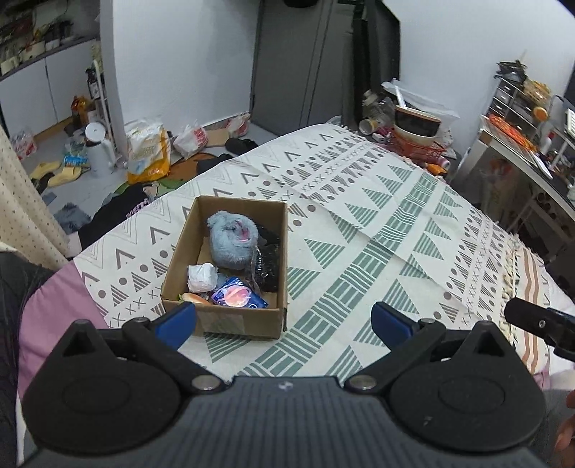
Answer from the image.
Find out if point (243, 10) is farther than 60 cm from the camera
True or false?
True
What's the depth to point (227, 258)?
~39.7 cm
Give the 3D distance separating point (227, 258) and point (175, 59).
~130.0 cm
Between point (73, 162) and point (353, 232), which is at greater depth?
Point (73, 162)
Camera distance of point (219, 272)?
~42.7 cm
